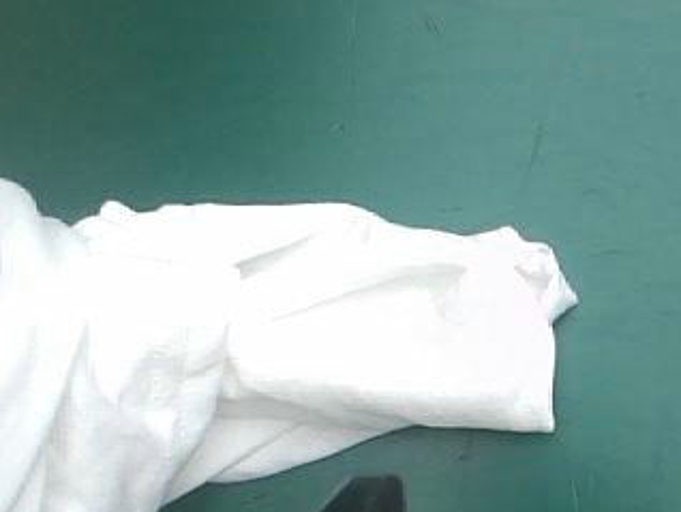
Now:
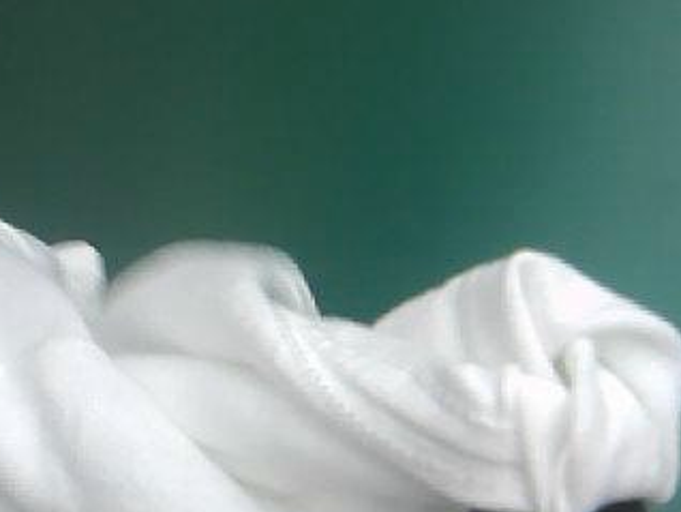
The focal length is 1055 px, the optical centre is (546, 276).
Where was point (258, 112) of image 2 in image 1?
out of view
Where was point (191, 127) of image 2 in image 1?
out of view
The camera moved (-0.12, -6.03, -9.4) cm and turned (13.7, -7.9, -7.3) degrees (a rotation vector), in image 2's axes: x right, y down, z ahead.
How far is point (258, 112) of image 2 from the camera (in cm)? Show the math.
In image 1: out of view, so can't triangulate
Depth by eye ≈ 54.5 cm
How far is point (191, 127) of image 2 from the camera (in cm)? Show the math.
In image 1: out of view, so can't triangulate
Depth by eye ≈ 54.5 cm
